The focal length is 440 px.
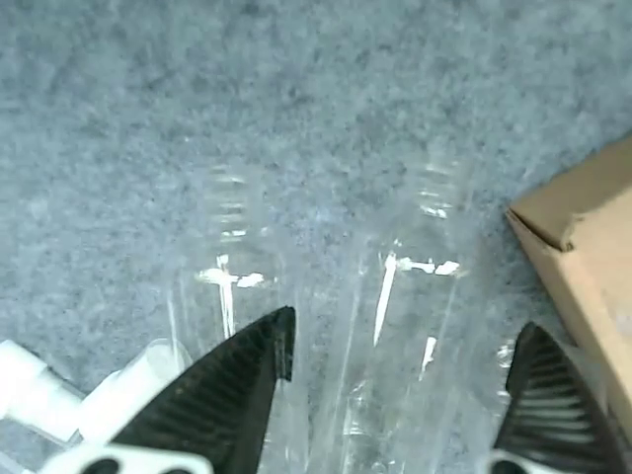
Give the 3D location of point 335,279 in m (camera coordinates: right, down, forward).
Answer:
(0.002, 0.014, 0.150)

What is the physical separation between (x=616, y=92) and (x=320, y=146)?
87mm

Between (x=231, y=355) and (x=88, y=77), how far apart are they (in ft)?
0.31

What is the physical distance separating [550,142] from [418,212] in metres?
0.04

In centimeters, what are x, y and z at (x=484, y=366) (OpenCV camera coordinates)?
(5.5, 4.6, 15.8)

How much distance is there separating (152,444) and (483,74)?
0.12 m

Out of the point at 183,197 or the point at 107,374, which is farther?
the point at 107,374

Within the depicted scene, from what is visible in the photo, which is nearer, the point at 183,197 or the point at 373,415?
the point at 183,197

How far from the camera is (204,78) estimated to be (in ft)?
0.44

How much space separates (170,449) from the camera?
0.256ft

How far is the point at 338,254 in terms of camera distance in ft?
0.48

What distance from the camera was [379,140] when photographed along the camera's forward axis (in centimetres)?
13.6

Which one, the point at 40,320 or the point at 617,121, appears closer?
the point at 617,121

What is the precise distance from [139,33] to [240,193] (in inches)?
2.12

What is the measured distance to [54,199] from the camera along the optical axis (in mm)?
146

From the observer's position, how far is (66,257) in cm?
15.2

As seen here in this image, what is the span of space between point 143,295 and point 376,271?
8.1 centimetres

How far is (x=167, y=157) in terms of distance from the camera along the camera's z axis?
0.461 feet

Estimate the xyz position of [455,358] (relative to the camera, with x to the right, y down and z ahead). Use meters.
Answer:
(0.045, 0.043, 0.157)

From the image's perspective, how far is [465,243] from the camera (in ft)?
0.47

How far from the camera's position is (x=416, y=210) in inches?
5.59
